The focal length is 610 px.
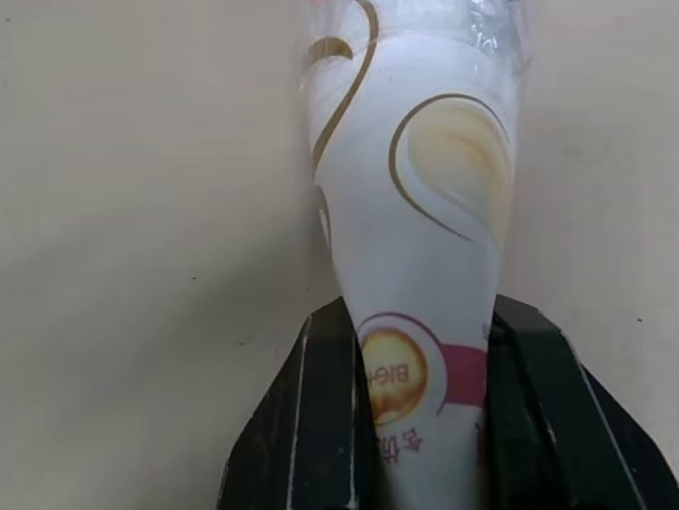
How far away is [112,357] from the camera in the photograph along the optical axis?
10.3cm

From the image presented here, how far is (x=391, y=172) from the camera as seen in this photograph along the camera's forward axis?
81mm

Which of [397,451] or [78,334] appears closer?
[397,451]

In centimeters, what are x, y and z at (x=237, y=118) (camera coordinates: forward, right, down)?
(13.1, -2.2, -2.9)

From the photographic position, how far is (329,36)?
0.10 m

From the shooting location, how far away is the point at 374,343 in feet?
0.23

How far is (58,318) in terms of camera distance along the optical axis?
0.11 m

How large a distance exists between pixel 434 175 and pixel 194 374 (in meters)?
0.05

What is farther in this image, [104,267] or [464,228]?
[104,267]

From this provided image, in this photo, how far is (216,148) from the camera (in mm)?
127

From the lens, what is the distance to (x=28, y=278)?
0.11 metres

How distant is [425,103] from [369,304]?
1.26 inches

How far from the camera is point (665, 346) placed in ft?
0.35

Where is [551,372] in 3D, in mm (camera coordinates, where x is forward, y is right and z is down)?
(67, 23, 13)

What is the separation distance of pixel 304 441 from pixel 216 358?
0.05 metres

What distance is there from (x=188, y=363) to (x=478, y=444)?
54 millimetres
